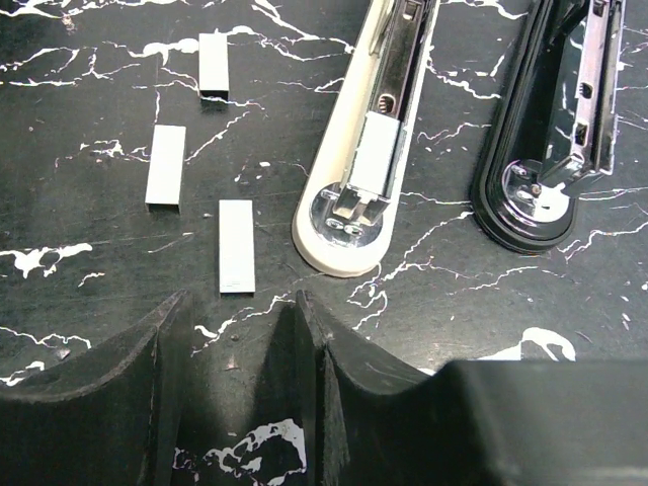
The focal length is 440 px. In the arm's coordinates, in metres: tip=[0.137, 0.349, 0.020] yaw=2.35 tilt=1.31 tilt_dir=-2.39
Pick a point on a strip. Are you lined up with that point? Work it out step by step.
Strip: at (236, 210)
Going straight down, the gripper lands at: (240, 306)
Gap right in the picture ≈ -0.002 m
Gap up in the picture ≈ 0.035 m
Picture right, in the arm's axes = (cos(yaw), sin(yaw)) = (cos(2.35), sin(2.35)) = (-0.703, 0.711)
Picture up, in the arm's axes = (-sin(yaw), cos(yaw)) = (-0.711, -0.703)
Move = gap right × picture right + gap up × picture up = -0.002 × (-0.703, 0.711) + 0.035 × (-0.711, -0.703) = (-0.023, -0.026) m
Goal = tip + move = (0.137, 0.349) + (-0.023, -0.026) = (0.114, 0.323) m
Length of the move = √((-0.023)² + (-0.026)²) = 0.035 m
Lined up (within 0.02 m)? 0.035 ≥ 0.02, so no
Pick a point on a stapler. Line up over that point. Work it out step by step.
Stapler: at (549, 147)
Going straight down, the gripper lands at: (240, 306)
Gap right in the picture ≈ 0.116 m
Gap up in the picture ≈ 0.057 m
Picture right, in the arm's axes = (cos(yaw), sin(yaw)) = (cos(2.35), sin(2.35)) = (-0.703, 0.711)
Picture up, in the arm's axes = (-sin(yaw), cos(yaw)) = (-0.711, -0.703)
Move = gap right × picture right + gap up × picture up = 0.116 × (-0.703, 0.711) + 0.057 × (-0.711, -0.703) = (-0.122, 0.042) m
Goal = tip + move = (0.137, 0.349) + (-0.122, 0.042) = (0.015, 0.391) m
Length of the move = √((-0.122)² + 0.042²) = 0.129 m
Already lined up (within 0.02 m)? 0.129 ≥ 0.02, so no
